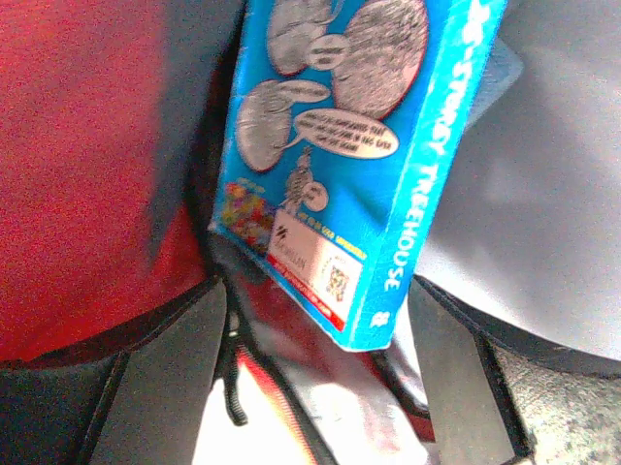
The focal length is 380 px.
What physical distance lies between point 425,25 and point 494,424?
0.106m

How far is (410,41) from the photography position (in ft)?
0.378

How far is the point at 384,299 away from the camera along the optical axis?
135 mm

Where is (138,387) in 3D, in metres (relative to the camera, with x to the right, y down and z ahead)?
(-0.037, 0.031, 0.078)

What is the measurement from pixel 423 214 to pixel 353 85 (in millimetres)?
51

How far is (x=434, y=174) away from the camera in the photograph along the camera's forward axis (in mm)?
122

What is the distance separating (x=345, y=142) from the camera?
5.34 inches

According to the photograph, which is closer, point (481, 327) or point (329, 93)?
point (481, 327)

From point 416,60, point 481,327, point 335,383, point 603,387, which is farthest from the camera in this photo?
point 335,383

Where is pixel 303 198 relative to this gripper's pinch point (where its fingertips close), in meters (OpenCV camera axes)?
(-0.005, -0.034, 0.004)

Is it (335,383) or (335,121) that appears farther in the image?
(335,383)

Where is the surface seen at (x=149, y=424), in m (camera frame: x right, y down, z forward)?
(-0.037, 0.041, 0.083)

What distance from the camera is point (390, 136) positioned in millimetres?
122

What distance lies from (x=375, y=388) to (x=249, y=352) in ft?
0.242

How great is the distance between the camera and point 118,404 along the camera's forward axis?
0.070 meters

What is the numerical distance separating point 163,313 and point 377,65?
0.330ft

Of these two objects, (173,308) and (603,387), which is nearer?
(603,387)

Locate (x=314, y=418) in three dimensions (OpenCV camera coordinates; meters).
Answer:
(-0.002, 0.089, 0.189)

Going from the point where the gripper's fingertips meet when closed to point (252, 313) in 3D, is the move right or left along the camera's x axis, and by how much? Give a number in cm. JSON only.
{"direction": "left", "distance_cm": 3.2}

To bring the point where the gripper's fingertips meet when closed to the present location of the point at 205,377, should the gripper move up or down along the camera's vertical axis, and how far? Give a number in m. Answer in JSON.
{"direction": "down", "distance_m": 0.027}

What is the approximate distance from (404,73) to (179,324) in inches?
3.88

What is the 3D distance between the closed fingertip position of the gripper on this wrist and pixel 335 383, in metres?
0.079

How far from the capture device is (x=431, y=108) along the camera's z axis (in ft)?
0.374

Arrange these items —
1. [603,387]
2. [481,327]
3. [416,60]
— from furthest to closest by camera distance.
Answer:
1. [416,60]
2. [481,327]
3. [603,387]

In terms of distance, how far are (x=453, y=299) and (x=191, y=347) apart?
3.08 inches

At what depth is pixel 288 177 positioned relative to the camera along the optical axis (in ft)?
0.521

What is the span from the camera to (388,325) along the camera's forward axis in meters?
0.140
